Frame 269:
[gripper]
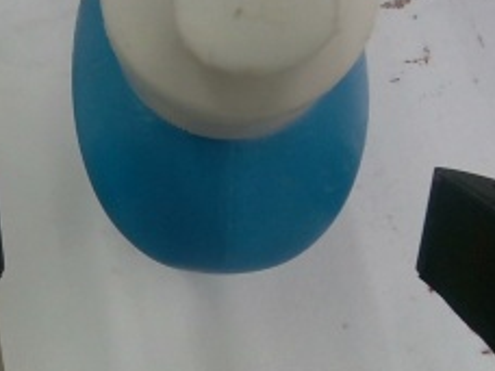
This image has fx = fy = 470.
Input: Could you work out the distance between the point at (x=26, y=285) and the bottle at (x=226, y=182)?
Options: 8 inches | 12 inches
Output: 8 inches
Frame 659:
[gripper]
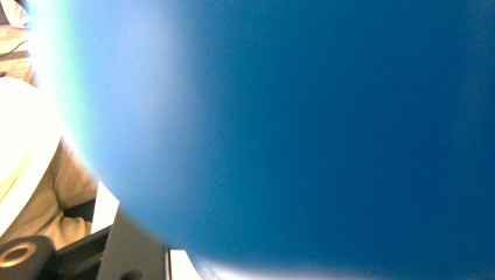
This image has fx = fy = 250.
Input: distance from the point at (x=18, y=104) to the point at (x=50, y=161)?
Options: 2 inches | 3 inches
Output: 3 inches
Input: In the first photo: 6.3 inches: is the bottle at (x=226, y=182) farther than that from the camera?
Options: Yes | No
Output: No
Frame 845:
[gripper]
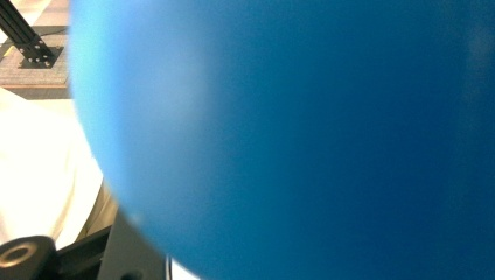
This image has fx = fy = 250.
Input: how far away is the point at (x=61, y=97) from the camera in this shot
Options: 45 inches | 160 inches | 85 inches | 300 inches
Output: 45 inches
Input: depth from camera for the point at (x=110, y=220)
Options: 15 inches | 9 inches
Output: 15 inches
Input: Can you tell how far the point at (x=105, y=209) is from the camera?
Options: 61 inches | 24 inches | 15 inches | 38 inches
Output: 15 inches
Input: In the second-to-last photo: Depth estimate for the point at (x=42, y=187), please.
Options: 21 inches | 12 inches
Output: 12 inches
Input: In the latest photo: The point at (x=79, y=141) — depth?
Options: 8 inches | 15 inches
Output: 15 inches
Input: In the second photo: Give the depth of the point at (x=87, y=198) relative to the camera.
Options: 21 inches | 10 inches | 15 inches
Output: 15 inches
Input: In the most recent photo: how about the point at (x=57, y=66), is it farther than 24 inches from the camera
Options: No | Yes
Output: Yes
